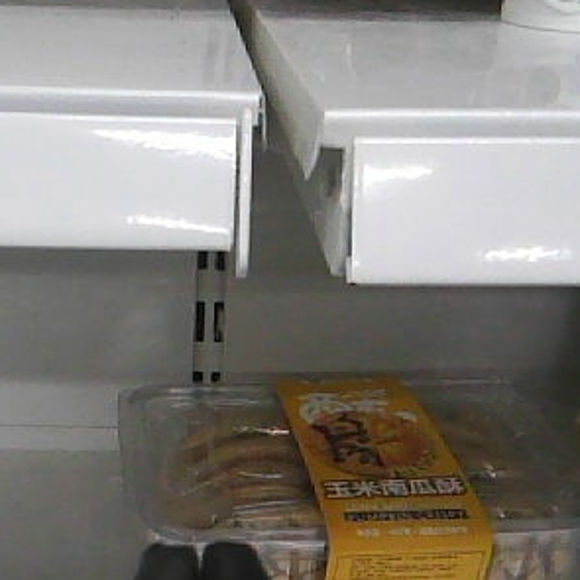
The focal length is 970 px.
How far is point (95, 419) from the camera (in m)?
0.640
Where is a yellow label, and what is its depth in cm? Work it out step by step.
Location: (406, 522)
Edge pixels: (327, 523), (479, 500)
Span in pixels = sqrt((479 - 327)^2 + (523 - 500)^2) = 154 px
True span: about 7.1 cm
Depth = focal length * true span / span in pixels = 970 * 7.1 / 154 = 44.7 cm
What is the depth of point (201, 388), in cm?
54.2
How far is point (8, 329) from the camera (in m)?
0.612
